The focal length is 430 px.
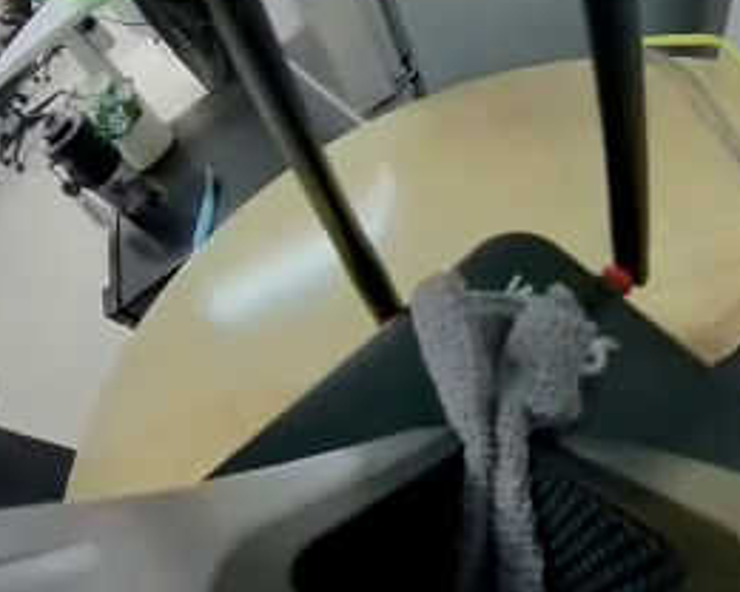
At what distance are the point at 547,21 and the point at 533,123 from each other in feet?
0.677

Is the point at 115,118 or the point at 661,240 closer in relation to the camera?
the point at 661,240

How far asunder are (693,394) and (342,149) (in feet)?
0.736

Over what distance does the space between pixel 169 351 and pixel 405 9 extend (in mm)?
270

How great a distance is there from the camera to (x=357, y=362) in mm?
142

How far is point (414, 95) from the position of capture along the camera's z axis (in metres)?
0.334

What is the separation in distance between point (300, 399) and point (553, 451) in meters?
0.083

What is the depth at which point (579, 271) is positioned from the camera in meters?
0.122

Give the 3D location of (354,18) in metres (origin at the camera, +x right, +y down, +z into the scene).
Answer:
(-0.019, -0.182, 0.253)

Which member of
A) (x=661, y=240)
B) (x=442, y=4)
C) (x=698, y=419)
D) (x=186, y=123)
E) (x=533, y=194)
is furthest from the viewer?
(x=186, y=123)

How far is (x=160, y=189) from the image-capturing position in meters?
0.747

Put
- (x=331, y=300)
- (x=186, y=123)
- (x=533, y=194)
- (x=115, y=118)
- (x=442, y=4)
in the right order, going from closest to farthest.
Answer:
(x=533, y=194) < (x=331, y=300) < (x=442, y=4) < (x=115, y=118) < (x=186, y=123)

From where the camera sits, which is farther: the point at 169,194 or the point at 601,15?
the point at 169,194

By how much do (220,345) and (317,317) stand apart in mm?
56

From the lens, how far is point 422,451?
0.096 metres

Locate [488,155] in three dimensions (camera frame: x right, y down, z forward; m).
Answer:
(0.061, -0.074, 0.212)

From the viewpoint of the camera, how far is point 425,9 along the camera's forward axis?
0.897 feet

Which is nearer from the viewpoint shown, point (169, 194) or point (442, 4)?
point (442, 4)

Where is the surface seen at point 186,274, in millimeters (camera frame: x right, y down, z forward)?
(-110, -11, 260)

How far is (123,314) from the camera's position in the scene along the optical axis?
65.9 cm

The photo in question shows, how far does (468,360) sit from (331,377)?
0.178 ft

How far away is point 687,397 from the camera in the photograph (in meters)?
0.096

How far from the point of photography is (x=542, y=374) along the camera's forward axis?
0.326ft
